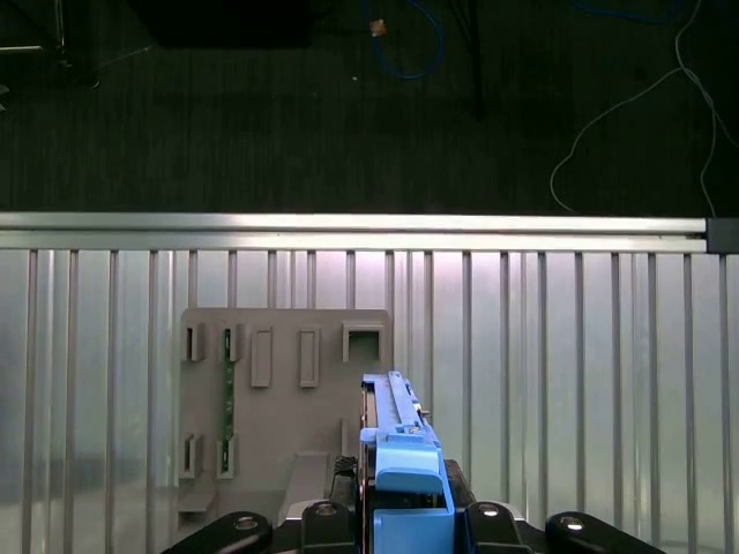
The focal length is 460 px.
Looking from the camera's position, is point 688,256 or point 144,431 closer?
point 144,431

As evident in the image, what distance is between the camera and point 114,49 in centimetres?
125.3

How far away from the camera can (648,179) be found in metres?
1.32

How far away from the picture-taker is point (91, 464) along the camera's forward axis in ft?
1.47

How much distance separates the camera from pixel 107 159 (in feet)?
4.09

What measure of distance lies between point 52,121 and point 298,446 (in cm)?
128.3

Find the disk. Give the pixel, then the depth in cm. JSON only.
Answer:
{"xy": [400, 453], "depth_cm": 12.0}

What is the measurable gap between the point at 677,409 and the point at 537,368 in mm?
160

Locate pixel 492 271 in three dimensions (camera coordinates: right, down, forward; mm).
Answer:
(127, -12, 474)

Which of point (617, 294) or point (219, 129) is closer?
point (617, 294)

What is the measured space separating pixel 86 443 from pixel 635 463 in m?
0.56

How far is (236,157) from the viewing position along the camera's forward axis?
1262 mm

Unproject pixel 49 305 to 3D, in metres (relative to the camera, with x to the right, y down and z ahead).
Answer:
(-0.320, 0.022, 0.451)

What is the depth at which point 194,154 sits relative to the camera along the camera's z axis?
49.51 inches

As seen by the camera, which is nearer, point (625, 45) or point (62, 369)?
point (62, 369)

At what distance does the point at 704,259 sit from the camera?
48.5 cm

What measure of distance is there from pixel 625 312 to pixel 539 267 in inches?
4.08

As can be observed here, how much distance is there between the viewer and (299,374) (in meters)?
0.45
